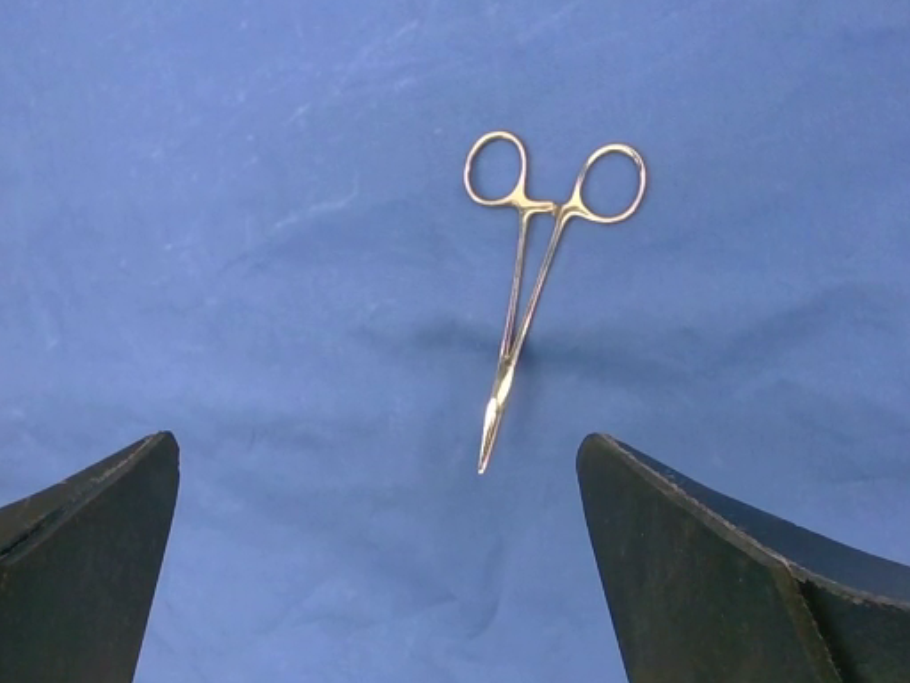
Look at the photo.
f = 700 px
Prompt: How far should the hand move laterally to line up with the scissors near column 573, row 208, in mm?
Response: Right 70mm

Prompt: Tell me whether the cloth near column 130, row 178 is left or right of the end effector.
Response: Left

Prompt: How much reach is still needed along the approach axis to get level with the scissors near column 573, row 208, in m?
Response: 0.12m

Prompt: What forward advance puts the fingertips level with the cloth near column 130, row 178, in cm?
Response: 19cm

